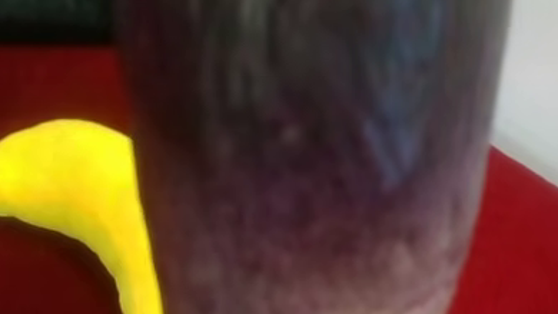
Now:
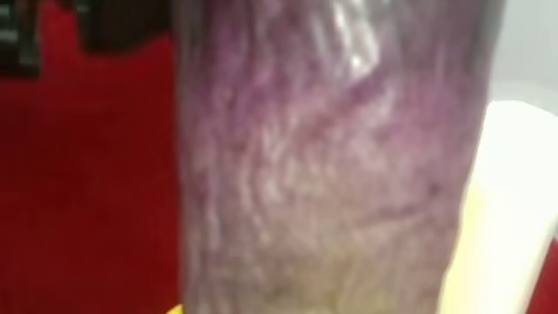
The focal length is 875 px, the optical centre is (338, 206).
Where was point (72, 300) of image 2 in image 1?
out of view
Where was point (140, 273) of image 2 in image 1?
out of view
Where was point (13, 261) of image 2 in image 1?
out of view
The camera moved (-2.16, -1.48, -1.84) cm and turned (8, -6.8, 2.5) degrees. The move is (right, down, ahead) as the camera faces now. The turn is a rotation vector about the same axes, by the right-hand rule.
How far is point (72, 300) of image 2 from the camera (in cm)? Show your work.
Match in image 1: out of view, so can't triangulate
Depth by eye ≈ 43.3 cm
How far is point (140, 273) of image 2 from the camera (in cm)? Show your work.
Match in image 1: out of view, so can't triangulate
Depth by eye ≈ 44.7 cm
